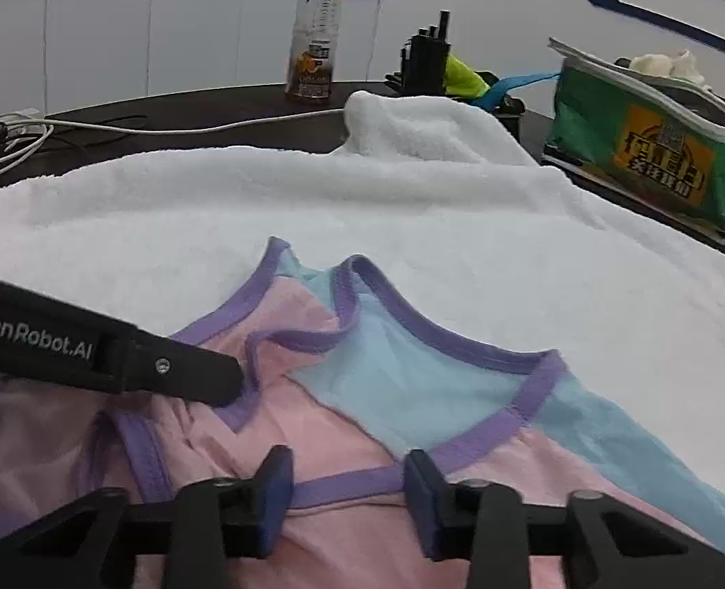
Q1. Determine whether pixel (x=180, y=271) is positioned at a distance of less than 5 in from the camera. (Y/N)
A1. N

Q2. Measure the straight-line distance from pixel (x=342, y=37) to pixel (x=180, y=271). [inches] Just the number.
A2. 93.8

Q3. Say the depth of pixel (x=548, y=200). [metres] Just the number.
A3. 0.439

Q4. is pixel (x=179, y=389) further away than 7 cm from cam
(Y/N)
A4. Y

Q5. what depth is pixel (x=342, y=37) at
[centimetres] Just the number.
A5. 229.8

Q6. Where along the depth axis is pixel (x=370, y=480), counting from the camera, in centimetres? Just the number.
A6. 16.4

